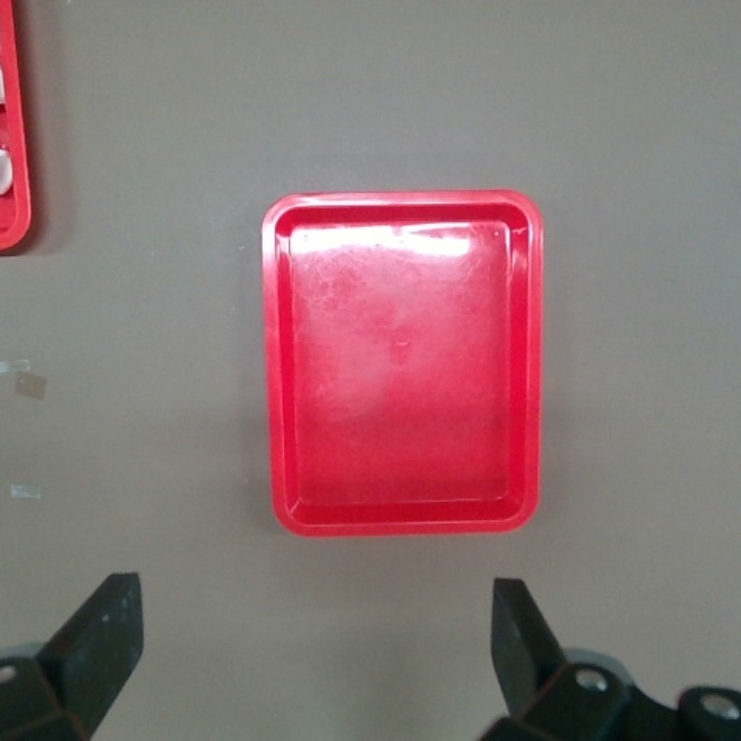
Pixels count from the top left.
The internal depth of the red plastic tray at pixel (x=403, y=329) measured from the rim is 3.0 cm.
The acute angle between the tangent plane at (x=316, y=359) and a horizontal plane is 0 degrees.
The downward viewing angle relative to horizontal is 83 degrees.
